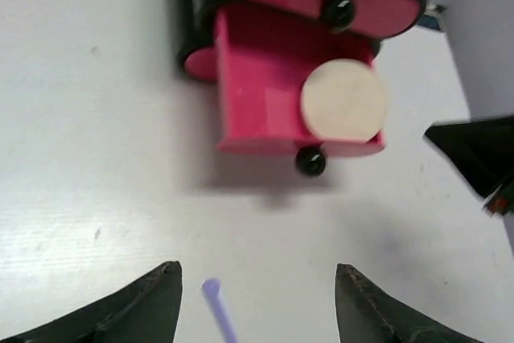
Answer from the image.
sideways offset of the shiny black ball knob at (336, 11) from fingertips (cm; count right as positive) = 5.6
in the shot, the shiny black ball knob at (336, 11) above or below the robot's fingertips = above
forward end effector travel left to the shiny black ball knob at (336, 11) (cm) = 25.7
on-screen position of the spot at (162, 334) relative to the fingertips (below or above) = below
